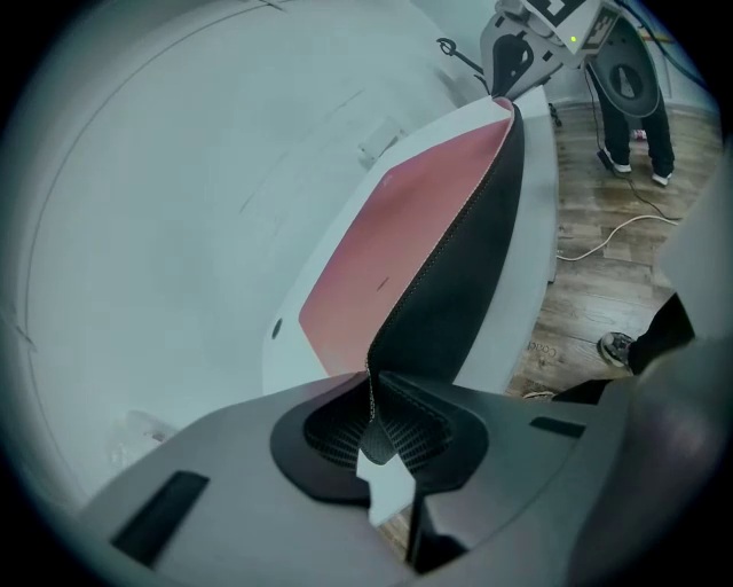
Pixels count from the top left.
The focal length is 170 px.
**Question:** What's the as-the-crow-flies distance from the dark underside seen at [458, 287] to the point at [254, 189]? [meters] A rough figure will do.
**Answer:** approximately 0.77 meters

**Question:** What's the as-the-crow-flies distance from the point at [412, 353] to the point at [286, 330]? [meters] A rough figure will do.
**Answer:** approximately 0.37 meters

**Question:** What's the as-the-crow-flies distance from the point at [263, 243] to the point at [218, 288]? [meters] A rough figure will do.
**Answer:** approximately 0.25 meters

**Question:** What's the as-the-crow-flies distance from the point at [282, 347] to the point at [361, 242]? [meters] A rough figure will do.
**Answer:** approximately 0.30 meters

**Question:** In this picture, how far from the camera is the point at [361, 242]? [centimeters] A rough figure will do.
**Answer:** approximately 30 centimeters

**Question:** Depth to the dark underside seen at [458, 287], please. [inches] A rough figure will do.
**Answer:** approximately 5 inches

